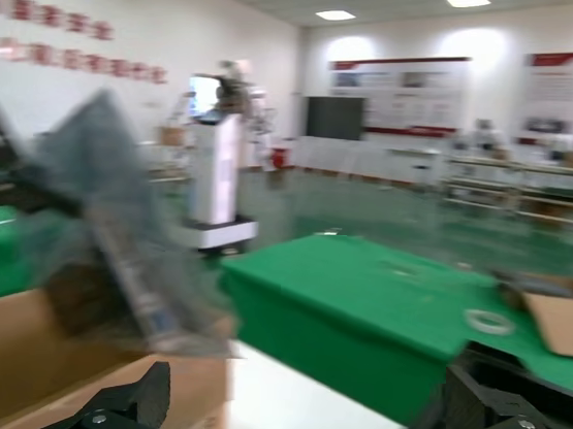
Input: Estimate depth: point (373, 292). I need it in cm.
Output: 109.3 centimetres
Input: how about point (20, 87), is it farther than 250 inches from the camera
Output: No
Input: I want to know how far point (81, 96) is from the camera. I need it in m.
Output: 5.303 metres
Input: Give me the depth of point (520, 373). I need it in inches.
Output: 17.4 inches
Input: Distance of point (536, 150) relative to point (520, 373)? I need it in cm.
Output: 672.6 centimetres
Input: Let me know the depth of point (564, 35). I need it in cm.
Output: 571.7 centimetres
